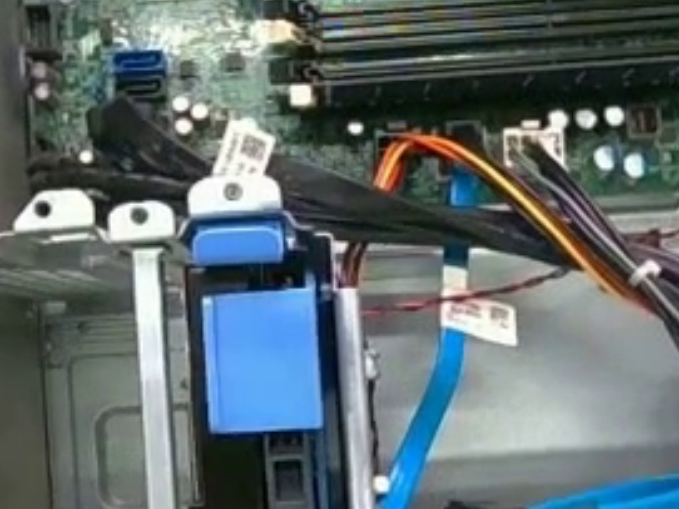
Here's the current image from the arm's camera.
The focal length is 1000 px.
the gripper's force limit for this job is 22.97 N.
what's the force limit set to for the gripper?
the gripper's force limit is 22.97 N.
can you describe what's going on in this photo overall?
it's a look inside an open computer case, with a green circuit board along the top and a grey metal chassis below. black, orange and blue cables run across the middle, and a bracket with bright blue parts stands towards the left.
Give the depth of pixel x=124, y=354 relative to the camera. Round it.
Roughly 34 centimetres
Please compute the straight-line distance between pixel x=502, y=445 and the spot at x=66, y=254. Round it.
Roughly 19 centimetres
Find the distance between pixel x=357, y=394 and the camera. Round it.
Roughly 20 centimetres
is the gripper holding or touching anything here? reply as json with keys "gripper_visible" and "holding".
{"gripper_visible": false, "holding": null}
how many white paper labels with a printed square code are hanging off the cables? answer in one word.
two
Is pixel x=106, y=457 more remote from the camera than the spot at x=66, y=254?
Yep
